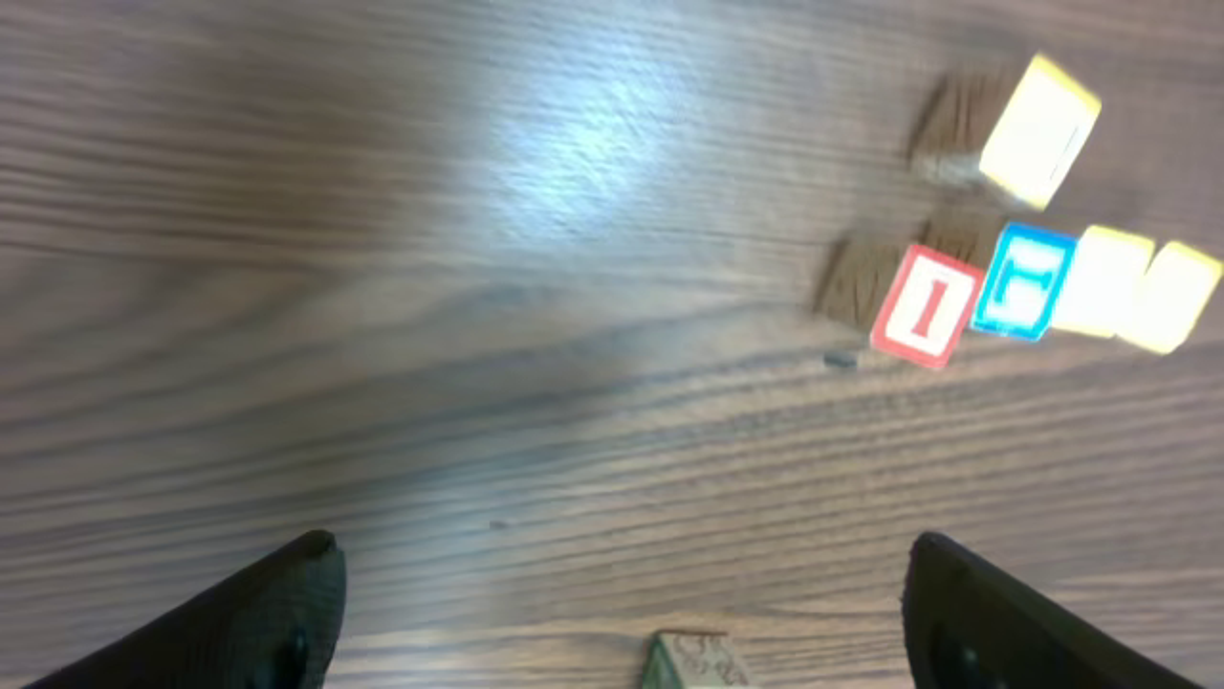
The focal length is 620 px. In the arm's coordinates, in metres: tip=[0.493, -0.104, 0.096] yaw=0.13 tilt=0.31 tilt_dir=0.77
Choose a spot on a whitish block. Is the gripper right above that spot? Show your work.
Whitish block: at (1115, 251)
Going straight down, the gripper lands at: (528, 369)
Gap right in the picture ≈ 0.180 m
Gap up in the picture ≈ 0.036 m
Picture right, in the arm's axes = (cos(yaw), sin(yaw)) = (cos(0.13), sin(0.13)) = (0.992, 0.130)
Picture up, in the arm's axes = (-sin(yaw), cos(yaw)) = (-0.130, 0.992)
Move = gap right × picture right + gap up × picture up = 0.180 × (0.992, 0.130) + 0.036 × (-0.130, 0.992) = (0.174, 0.059) m
Target = tip + move = (0.493, -0.104) + (0.174, 0.059) = (0.667, -0.045) m
Length of the move = √(0.174² + 0.059²) = 0.184 m
Lined up (within 0.02 m)? 0.184 ≥ 0.02, so no
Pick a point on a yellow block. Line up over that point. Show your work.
Yellow block: at (1052, 111)
Going straight down, the gripper lands at: (528, 369)
Gap right in the picture ≈ 0.145 m
Gap up in the picture ≈ 0.076 m
Picture right, in the arm's axes = (cos(yaw), sin(yaw)) = (cos(0.13), sin(0.13)) = (0.992, 0.130)
Picture up, in the arm's axes = (-sin(yaw), cos(yaw)) = (-0.130, 0.992)
Move = gap right × picture right + gap up × picture up = 0.145 × (0.992, 0.130) + 0.076 × (-0.130, 0.992) = (0.134, 0.094) m
Target = tip + move = (0.493, -0.104) + (0.134, 0.094) = (0.627, -0.010) m
Length of the move = √(0.134² + 0.094²) = 0.164 m
Lined up before moving (within 0.02 m)? 0.164 ≥ 0.02, so no
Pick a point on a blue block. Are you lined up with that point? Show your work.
Blue block: at (1014, 314)
Going straight down, the gripper lands at: (528, 369)
Gap right in the picture ≈ 0.145 m
Gap up in the picture ≈ 0.017 m
Picture right, in the arm's axes = (cos(yaw), sin(yaw)) = (cos(0.13), sin(0.13)) = (0.992, 0.130)
Picture up, in the arm's axes = (-sin(yaw), cos(yaw)) = (-0.130, 0.992)
Move = gap right × picture right + gap up × picture up = 0.145 × (0.992, 0.130) + 0.017 × (-0.130, 0.992) = (0.142, 0.036) m
Target = tip + move = (0.493, -0.104) + (0.142, 0.036) = (0.635, -0.068) m
Length of the move = √(0.142² + 0.036²) = 0.146 m
Lined up (within 0.02 m)? 0.146 ≥ 0.02, so no
